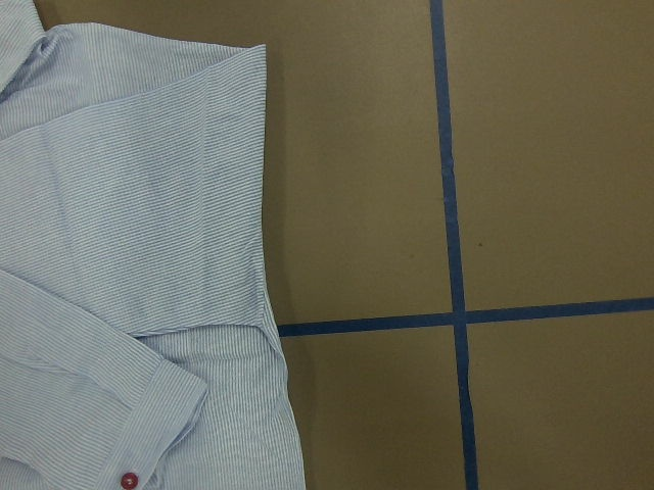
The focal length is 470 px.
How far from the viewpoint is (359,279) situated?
37.8 cm

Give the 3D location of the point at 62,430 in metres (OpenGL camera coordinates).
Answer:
(-0.218, -0.154, -0.387)

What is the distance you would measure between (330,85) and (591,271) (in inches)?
9.95

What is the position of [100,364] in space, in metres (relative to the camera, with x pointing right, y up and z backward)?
(-0.186, -0.099, -0.386)

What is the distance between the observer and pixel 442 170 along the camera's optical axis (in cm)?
37.6

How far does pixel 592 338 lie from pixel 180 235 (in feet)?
1.099

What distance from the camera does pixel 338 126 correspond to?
0.381 metres

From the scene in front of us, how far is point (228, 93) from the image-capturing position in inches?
14.93

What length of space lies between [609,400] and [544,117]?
0.745 ft

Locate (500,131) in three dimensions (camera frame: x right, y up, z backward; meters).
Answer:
(0.136, 0.089, -0.374)

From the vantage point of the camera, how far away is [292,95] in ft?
1.257

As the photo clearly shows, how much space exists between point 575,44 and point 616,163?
0.327ft

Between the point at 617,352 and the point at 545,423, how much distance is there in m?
0.079

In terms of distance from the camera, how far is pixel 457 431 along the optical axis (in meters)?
0.373

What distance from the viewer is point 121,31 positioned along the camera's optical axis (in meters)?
0.391

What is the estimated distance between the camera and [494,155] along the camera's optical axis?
1.226ft

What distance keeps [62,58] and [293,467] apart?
0.385 meters

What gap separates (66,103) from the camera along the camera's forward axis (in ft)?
1.283
